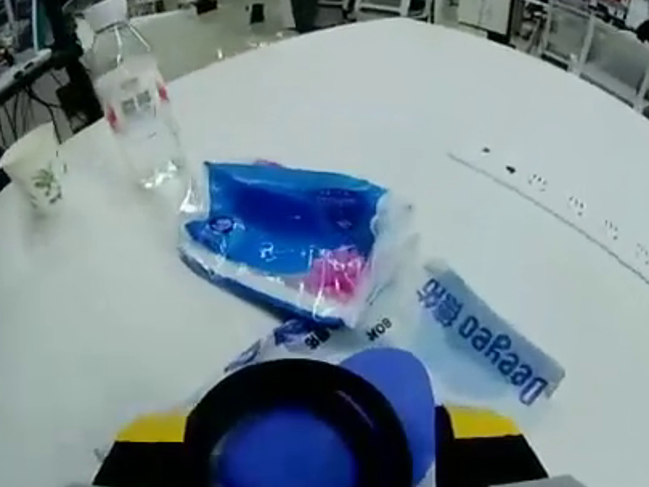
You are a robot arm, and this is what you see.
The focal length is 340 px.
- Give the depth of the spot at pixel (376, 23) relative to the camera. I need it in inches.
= 27.7
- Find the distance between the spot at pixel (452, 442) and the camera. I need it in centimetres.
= 7.7
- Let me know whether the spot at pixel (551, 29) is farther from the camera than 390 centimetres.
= Nope.
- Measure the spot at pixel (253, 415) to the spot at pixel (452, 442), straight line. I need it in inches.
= 3.7
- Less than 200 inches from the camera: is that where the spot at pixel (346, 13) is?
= Yep.
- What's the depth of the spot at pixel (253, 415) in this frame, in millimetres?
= 138
